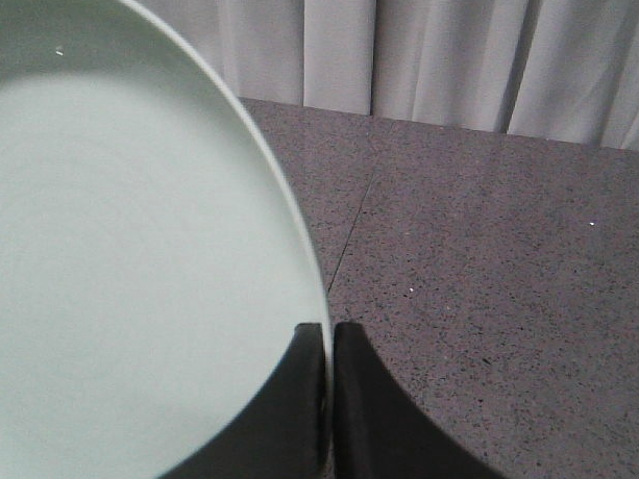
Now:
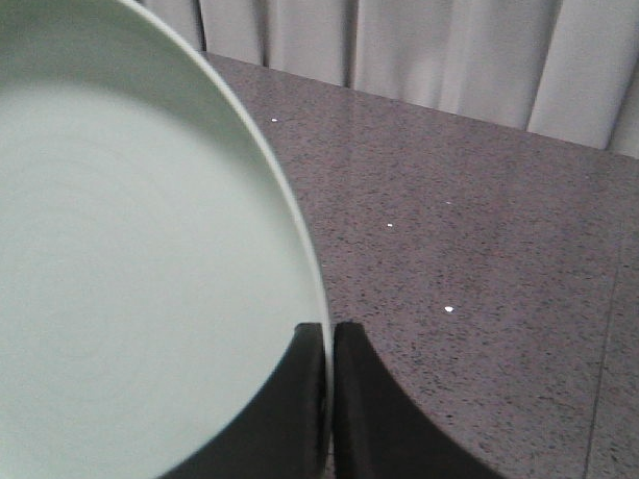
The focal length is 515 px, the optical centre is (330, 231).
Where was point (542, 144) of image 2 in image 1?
[313, 116]
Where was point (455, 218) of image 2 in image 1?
hidden
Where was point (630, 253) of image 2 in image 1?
[370, 201]
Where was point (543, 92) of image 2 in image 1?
[306, 68]
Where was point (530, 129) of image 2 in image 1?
[304, 104]
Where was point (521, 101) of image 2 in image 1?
[291, 78]
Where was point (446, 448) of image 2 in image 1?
on the gripper
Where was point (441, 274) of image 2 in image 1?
hidden
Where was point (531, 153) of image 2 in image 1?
[301, 125]
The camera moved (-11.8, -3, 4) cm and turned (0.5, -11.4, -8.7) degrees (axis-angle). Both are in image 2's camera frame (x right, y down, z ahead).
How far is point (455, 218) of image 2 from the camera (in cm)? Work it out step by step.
In image 1: hidden, so can't triangulate
Depth by eye: about 48.9 cm
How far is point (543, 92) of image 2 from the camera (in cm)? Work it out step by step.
In image 1: (306, 68)
Lens distortion: small
Corrected for the turn = (306, 68) rotated by (-0.5, 11.4, 8.7) degrees = (434, 77)
Parallax in x = 434 - 543 = -109 px
Pixels from centre = 434 - 330 = 104 px
Depth = (focal length * move right - pixels from centre * move ahead) / parallax = (515 * (-11.8) - 104 * 4) / (-109) = (-6077 - 416) / (-109) = -6493 / (-109) = 59.6 cm
